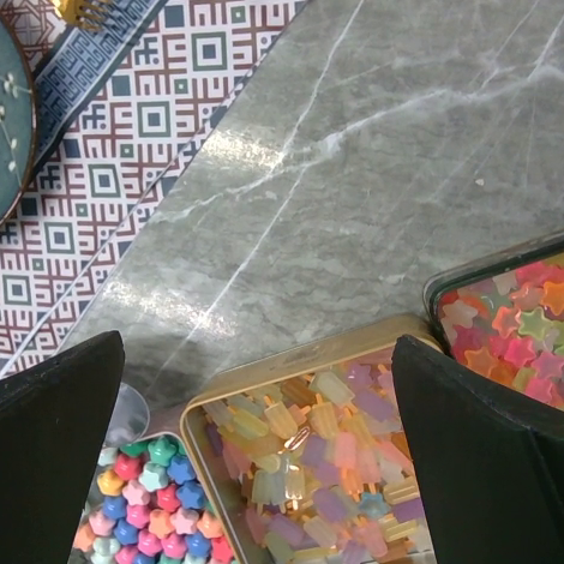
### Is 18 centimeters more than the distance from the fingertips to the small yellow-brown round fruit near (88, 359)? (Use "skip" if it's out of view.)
skip

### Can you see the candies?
yes

